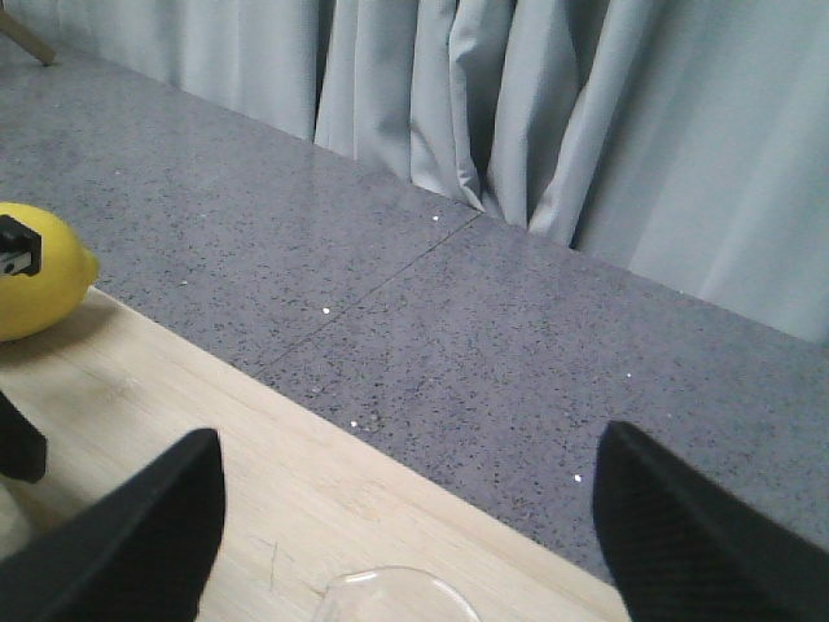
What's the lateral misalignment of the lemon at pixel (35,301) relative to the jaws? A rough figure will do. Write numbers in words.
Eighteen centimetres left
